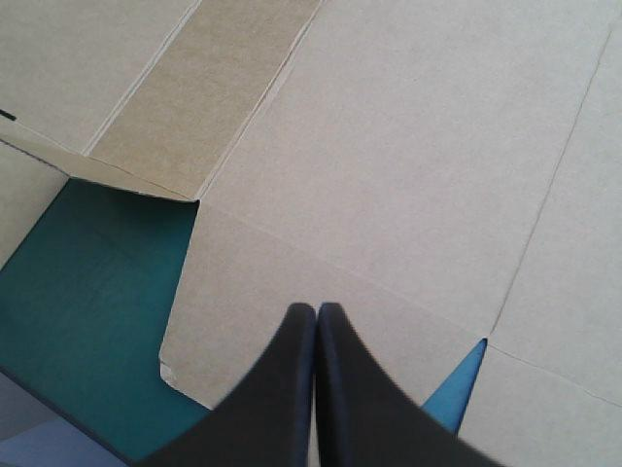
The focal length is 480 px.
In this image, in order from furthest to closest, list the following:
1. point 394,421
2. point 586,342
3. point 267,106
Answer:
point 267,106 → point 586,342 → point 394,421

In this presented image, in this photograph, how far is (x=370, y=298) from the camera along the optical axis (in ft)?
0.866

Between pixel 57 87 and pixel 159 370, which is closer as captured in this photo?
pixel 159 370

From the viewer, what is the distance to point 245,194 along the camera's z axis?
297 millimetres

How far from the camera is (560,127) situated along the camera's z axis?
292mm

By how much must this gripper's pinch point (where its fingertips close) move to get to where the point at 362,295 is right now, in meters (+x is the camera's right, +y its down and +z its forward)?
(0.028, 0.014, 0.143)

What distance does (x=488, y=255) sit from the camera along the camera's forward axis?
266 millimetres

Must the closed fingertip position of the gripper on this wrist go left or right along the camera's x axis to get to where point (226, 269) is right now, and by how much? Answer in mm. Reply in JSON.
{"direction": "left", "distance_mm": 49}

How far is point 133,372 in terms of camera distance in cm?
26.5

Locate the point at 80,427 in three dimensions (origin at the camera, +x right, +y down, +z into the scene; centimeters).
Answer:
(-12.2, 11.5, 25.8)

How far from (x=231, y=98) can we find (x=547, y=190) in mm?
204

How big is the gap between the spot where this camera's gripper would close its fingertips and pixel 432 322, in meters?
0.151

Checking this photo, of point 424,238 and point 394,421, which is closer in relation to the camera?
point 394,421

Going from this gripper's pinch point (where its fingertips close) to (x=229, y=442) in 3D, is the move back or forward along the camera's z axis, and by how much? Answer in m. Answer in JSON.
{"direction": "back", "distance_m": 0.058}

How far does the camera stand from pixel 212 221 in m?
0.293

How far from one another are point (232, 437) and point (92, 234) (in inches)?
10.49

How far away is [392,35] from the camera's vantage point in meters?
0.328

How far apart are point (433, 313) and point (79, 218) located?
0.734ft

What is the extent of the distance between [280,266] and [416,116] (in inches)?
5.00

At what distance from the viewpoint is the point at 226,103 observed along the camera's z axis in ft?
1.059

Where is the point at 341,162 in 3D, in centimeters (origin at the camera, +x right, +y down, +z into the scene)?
(2.0, -3.0, 29.7)

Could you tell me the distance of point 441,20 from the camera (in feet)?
1.079

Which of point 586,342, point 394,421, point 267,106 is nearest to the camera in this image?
point 394,421

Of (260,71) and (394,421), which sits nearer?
(394,421)

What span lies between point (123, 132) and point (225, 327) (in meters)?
0.152

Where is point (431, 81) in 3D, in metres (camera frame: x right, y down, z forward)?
(0.079, -0.084, 0.312)
